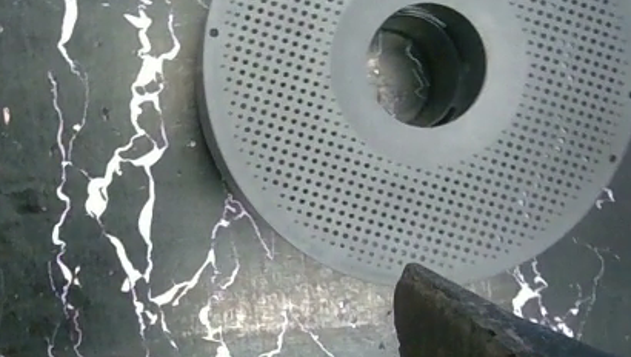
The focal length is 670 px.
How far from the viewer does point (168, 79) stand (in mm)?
345

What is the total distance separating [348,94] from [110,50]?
130mm

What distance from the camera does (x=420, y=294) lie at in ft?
0.45

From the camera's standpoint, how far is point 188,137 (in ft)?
1.14

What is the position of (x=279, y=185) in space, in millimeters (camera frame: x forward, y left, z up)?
(292, 16, -3)

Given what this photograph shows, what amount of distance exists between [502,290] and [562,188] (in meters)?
0.09

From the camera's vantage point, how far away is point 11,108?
0.33 m

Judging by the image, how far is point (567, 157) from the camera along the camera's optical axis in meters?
0.32

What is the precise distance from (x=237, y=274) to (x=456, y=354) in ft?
0.81

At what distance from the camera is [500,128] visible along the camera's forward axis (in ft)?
1.03

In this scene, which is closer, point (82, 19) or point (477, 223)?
point (477, 223)

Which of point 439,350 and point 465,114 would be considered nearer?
point 439,350

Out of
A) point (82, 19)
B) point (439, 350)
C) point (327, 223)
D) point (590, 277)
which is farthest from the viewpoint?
point (590, 277)

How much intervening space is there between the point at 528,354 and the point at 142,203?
0.28m

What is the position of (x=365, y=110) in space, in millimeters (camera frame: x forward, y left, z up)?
(300, -21, 30)

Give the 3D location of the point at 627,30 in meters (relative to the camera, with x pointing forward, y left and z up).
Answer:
(0.325, -0.137, 0.066)

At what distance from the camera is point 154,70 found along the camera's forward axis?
343mm

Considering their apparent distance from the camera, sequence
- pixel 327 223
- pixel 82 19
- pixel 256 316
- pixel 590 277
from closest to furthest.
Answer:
pixel 327 223 → pixel 82 19 → pixel 256 316 → pixel 590 277

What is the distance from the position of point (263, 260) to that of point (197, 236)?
0.125ft

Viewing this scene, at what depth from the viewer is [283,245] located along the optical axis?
36.2cm

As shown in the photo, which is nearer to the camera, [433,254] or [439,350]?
[439,350]

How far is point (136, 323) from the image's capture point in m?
0.34

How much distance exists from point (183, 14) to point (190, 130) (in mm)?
61
